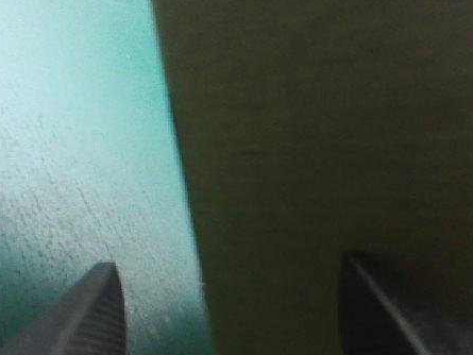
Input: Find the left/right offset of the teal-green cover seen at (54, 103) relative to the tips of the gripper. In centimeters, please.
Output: 16.0 centimeters left
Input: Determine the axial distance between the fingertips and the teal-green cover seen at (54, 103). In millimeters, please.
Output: 389 millimeters
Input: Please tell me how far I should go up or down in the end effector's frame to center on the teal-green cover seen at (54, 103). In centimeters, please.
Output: 5.8 centimeters down
